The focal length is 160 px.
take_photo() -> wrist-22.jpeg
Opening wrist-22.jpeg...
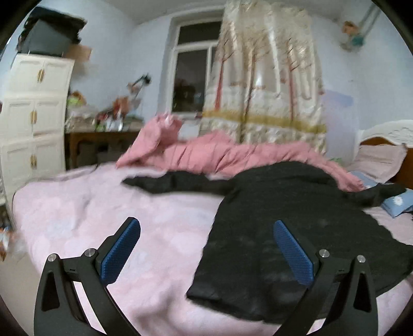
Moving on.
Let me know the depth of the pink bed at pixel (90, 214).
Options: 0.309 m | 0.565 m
0.309 m
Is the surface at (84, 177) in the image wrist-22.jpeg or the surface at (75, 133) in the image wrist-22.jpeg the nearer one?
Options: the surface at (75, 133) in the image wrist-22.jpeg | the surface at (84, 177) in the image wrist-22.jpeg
the surface at (84, 177) in the image wrist-22.jpeg
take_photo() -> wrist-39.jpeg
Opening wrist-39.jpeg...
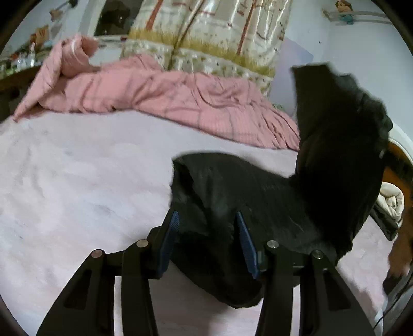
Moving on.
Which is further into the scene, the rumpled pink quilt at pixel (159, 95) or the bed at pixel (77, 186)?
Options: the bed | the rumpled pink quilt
the rumpled pink quilt
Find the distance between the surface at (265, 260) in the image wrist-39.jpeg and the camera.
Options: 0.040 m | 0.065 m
0.065 m
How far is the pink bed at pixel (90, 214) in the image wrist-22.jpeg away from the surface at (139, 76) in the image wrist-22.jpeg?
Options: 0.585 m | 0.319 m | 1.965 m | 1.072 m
1.965 m
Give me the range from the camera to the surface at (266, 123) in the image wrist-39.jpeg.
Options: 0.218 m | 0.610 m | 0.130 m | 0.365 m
0.610 m
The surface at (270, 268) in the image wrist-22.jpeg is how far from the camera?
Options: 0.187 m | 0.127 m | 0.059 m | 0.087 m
0.187 m
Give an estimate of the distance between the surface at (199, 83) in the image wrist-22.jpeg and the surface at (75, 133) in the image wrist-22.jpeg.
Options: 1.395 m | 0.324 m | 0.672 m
1.395 m
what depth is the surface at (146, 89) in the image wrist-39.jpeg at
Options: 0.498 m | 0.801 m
0.498 m
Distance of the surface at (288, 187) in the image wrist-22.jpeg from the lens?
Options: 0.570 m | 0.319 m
0.570 m
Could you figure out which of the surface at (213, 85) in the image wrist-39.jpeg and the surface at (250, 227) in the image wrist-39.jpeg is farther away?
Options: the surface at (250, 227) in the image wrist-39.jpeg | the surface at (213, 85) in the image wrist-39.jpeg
the surface at (213, 85) in the image wrist-39.jpeg
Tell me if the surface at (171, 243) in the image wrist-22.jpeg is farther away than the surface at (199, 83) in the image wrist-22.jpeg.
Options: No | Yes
No
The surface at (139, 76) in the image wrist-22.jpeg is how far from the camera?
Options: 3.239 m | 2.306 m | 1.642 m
1.642 m
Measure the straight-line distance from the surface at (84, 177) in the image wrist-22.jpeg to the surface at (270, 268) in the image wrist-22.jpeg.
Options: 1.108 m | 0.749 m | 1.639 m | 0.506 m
0.749 m
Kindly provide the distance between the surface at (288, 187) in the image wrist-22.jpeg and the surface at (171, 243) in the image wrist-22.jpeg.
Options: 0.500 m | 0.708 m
0.500 m
